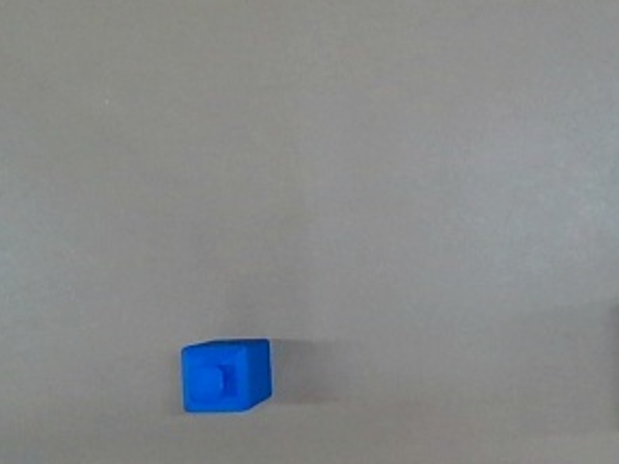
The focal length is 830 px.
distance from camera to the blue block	57.5 cm
